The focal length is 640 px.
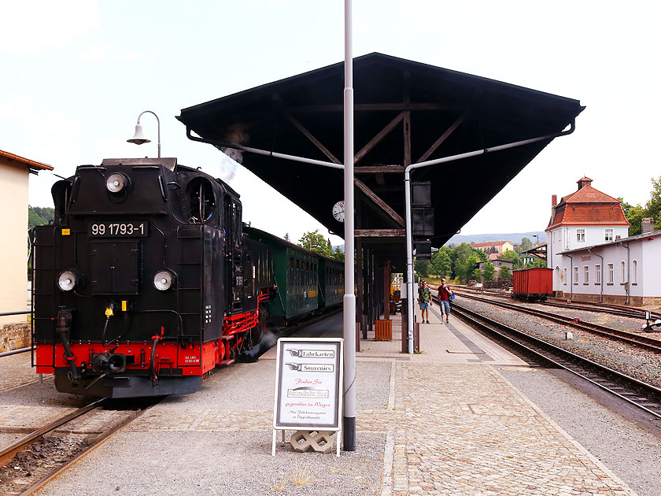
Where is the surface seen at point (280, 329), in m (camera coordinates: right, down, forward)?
(-1.45, 2.36, 18.52)

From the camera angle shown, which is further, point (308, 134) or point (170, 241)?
point (308, 134)

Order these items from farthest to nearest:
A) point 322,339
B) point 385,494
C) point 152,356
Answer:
point 152,356 → point 322,339 → point 385,494

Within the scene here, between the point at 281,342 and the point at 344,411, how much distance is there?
3.19ft

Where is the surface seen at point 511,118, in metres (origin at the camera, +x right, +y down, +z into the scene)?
(4.17, -2.99, 14.91)

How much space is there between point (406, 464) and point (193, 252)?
166 inches

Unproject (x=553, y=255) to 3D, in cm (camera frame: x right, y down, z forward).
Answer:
(2266, 76, 6575)

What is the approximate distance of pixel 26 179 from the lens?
15.5 m

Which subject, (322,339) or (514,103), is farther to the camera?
(514,103)

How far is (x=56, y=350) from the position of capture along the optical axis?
8.77m

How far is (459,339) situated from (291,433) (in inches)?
526

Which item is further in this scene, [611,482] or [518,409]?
[518,409]

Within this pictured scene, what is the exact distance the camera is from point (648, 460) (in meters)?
6.96

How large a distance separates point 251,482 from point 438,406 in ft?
13.5

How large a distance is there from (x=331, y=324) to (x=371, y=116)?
10590mm

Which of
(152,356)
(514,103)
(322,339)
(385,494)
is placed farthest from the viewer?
(514,103)

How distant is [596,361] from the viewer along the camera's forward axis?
15.6 metres

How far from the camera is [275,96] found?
14.1 metres

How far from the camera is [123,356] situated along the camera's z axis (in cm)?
854

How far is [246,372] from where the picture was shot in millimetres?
12196

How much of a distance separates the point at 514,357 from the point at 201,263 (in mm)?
9456

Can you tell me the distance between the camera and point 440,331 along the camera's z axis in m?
22.9

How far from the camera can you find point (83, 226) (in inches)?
348
